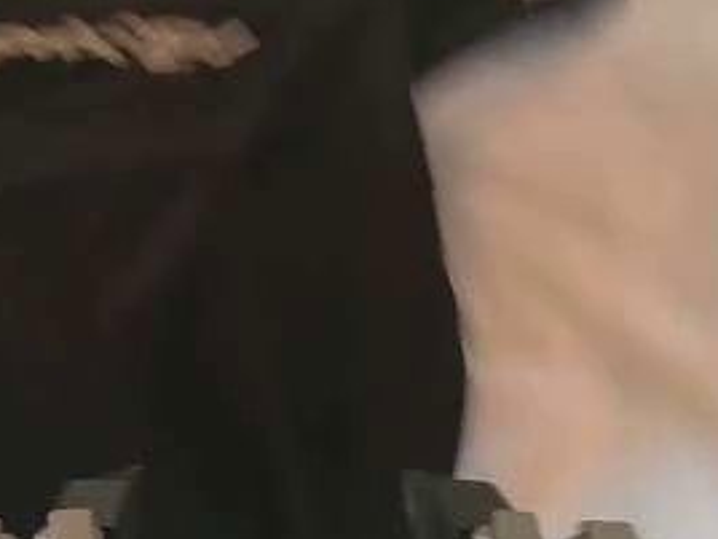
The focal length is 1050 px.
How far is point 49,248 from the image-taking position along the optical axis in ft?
1.267

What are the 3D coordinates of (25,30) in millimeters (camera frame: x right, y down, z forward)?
(-207, -148, 631)

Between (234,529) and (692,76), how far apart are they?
0.328m

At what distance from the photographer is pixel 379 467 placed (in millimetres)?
289

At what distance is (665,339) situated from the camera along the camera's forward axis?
32.9 cm

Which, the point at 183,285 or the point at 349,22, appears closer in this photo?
the point at 183,285

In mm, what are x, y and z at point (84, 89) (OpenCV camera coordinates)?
(-142, -93, 529)

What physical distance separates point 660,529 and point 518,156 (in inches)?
8.17

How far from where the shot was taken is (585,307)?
0.347 metres

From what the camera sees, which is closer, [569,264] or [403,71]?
[569,264]

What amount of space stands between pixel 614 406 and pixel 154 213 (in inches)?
7.21

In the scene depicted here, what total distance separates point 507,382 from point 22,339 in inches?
6.18

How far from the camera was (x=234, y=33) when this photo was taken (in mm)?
588

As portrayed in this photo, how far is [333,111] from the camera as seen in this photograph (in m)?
0.441

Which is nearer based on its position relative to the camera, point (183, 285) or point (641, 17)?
point (183, 285)

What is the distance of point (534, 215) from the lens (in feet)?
1.329

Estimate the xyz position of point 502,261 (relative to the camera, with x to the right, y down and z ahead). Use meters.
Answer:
(0.049, -0.003, 0.377)

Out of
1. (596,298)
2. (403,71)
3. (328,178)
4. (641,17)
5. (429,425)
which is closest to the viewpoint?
(429,425)

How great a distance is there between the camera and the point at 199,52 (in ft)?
1.855

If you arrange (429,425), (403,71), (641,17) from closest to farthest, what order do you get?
1. (429,425)
2. (403,71)
3. (641,17)

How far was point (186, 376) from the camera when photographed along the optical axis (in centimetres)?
31.7

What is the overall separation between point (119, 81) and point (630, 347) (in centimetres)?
31.8

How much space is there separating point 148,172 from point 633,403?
21.0 cm
